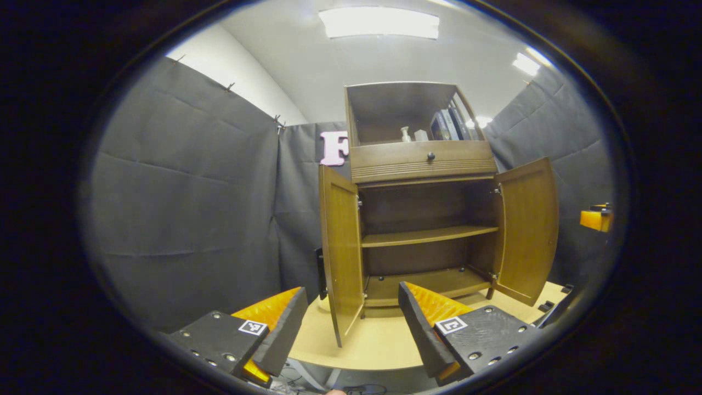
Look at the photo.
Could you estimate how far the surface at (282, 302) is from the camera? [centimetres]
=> 9.2 centimetres.
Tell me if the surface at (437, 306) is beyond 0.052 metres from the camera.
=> Yes.
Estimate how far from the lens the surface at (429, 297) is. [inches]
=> Around 3.8 inches.
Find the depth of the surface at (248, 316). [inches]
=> It's roughly 2.7 inches from the lens.
